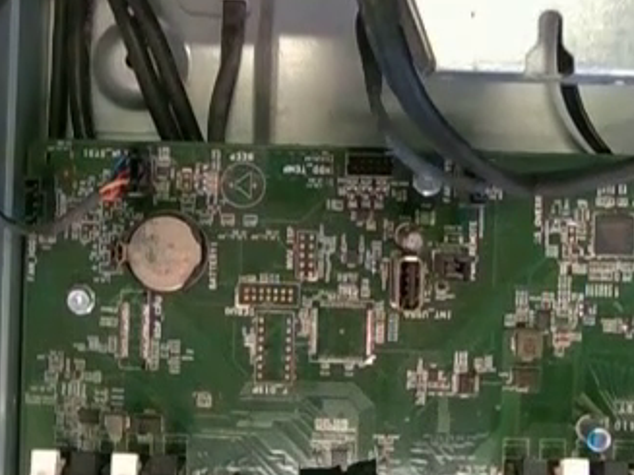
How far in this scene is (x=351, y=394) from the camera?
21.5 centimetres

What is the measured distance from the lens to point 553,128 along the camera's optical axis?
224mm

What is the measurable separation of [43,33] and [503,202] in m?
0.140

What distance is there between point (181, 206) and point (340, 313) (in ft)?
0.172

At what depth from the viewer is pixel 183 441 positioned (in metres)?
0.216

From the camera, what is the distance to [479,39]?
0.421 feet

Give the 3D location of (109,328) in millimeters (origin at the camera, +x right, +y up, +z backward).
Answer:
(-57, -25, -213)

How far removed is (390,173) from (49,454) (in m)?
0.114

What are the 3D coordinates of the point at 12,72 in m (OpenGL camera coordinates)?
(-0.081, 0.044, -0.201)

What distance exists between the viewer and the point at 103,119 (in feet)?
0.741

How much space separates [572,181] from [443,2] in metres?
0.090

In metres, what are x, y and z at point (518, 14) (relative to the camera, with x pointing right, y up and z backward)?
(0.034, 0.038, -0.128)

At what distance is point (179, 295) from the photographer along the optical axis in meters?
0.213

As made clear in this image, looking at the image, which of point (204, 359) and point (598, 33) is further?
point (204, 359)

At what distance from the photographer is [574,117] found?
0.215 m

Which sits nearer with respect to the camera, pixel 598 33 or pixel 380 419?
pixel 598 33

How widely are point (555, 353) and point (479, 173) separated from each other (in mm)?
67

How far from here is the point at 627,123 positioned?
223 millimetres

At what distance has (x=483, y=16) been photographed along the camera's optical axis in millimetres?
128
